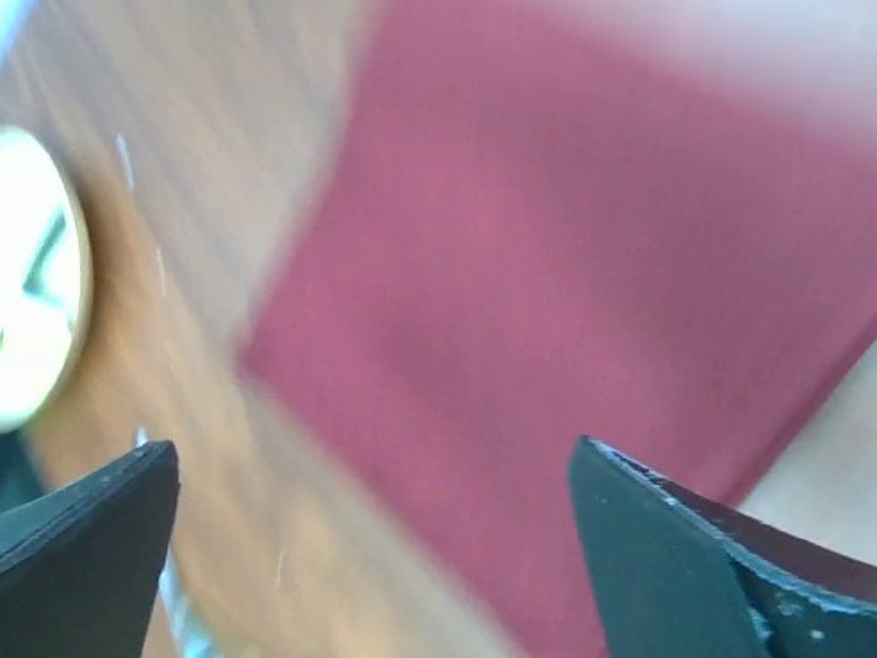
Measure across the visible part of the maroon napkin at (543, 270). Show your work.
Real size ≈ 23.9 cm
Opposite edges: (353, 113), (771, 460)
Size in the image = √((771 − 353)² + (460 − 113)²) = 543 px
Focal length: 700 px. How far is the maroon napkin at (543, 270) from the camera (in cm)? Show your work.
Depth = focal length × real size / size in the image = 700 × 23.9 / 543 = 30.8 cm
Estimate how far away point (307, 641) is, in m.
0.37
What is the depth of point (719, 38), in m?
0.25
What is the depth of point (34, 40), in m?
0.53
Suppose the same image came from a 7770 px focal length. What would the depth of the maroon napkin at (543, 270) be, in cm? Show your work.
Depth = focal length × real size / size in the image = 7770 × 23.9 / 543 = 342.0 cm
